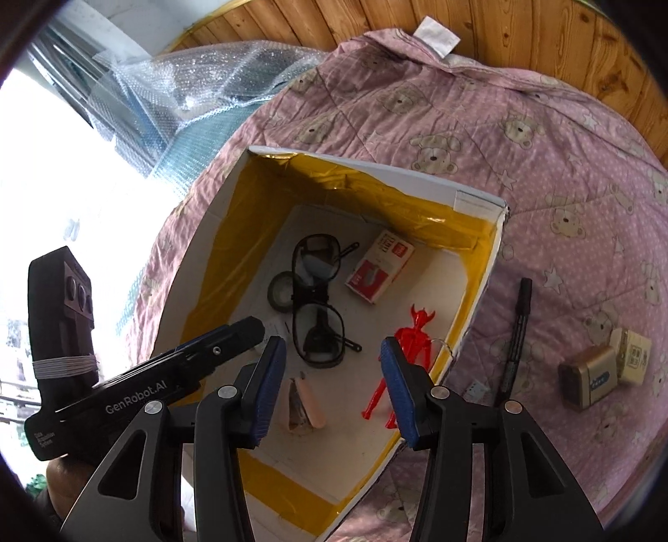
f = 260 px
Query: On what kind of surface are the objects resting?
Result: A quilted, patterned fabric cover
Query: Which of the box seen at [480, 200] and the pink bear-print quilt seen at [522, 138] is at the greater distance from the camera?
Result: the pink bear-print quilt
Query: I'm wondering how far the pink bear-print quilt seen at [522, 138] is from the box seen at [480, 200].
Result: 21.2 cm
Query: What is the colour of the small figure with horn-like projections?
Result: The small figure is red.
Query: Which of the spot at [309, 218] and the black pen seen at [517, 334] is at the front, depth-wise?
Result: the black pen seen at [517, 334]
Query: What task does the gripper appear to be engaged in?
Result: Picking up or placing small objects
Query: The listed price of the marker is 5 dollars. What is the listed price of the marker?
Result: 5 dollars
